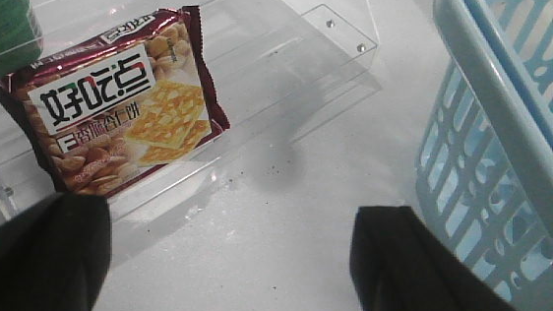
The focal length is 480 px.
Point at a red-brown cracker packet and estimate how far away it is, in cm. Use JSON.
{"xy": [116, 106], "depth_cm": 33.4}
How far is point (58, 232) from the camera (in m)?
0.095
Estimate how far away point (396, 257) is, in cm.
9.0
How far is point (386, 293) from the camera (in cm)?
8.7
